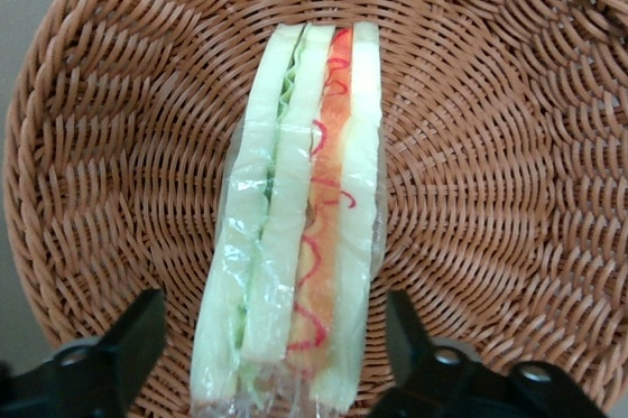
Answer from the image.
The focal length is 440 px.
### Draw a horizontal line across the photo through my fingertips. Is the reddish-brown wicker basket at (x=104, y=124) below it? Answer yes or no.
No.

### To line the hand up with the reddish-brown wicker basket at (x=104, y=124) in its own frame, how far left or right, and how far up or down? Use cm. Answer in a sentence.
The gripper should go 8.6 centimetres to the left and 6.3 centimetres up.

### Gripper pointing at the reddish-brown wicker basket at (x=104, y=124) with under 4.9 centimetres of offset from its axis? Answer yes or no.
No

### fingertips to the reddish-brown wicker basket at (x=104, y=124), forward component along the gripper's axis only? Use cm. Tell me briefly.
5.5 centimetres forward.

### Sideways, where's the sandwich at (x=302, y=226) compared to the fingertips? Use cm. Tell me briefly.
Around 0.9 centimetres to the right.

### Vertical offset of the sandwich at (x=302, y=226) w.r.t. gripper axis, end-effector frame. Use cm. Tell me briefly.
Target offset 3.7 centimetres up.

